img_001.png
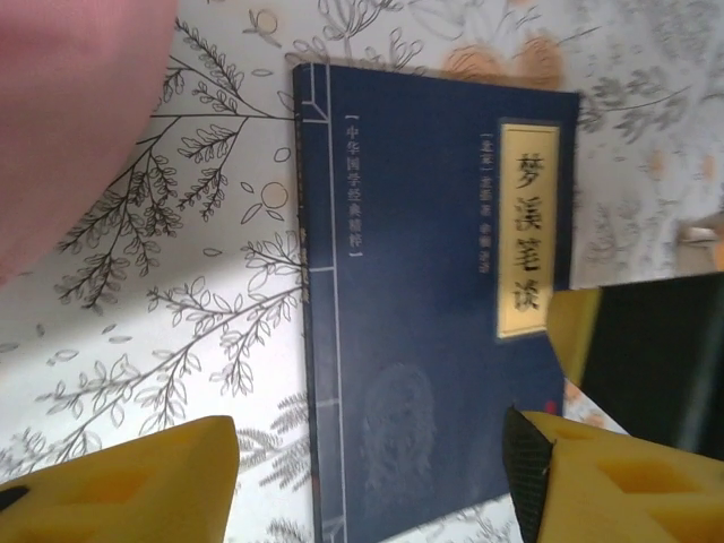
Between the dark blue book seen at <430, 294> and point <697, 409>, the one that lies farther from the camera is the dark blue book seen at <430, 294>.
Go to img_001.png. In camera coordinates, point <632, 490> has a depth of 7.2 cm.
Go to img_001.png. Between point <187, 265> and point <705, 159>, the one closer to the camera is point <187, 265>.
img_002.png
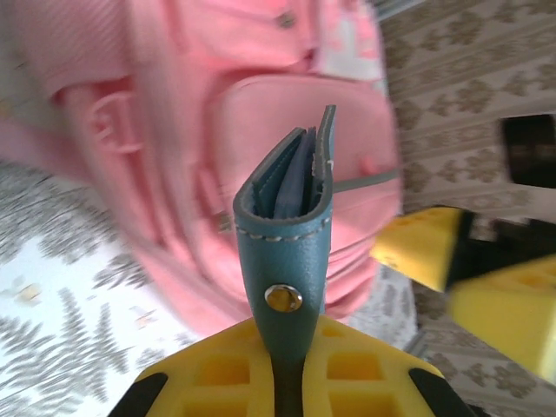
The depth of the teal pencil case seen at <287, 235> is 5.6 cm.
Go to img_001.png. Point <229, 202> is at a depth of 14.2 cm.
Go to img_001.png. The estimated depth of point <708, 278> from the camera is 11.9 cm.
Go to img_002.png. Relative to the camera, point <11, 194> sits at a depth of 18.8 cm.
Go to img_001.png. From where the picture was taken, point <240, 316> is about 14.9 cm away.
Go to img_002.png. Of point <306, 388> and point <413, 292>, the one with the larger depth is point <413, 292>.
